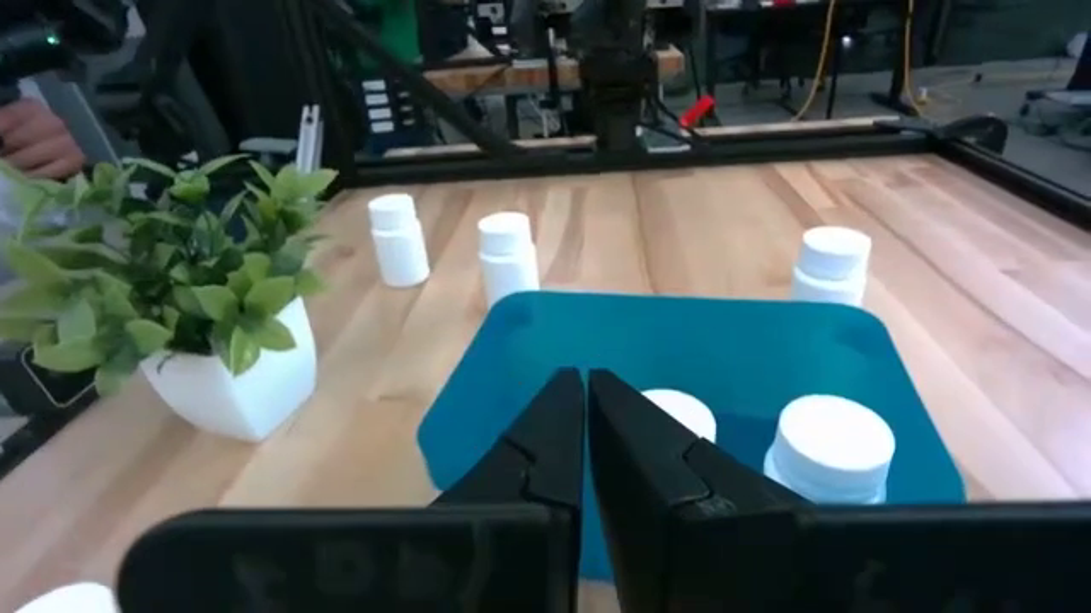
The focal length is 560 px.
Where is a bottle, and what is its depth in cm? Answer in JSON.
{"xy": [392, 211], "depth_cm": 43.7}
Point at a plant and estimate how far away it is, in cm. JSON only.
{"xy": [145, 286], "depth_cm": 26.1}
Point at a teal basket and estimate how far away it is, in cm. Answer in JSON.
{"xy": [752, 355], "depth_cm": 28.3}
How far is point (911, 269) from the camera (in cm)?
41.7
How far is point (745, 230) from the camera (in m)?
0.505
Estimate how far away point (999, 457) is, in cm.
26.0
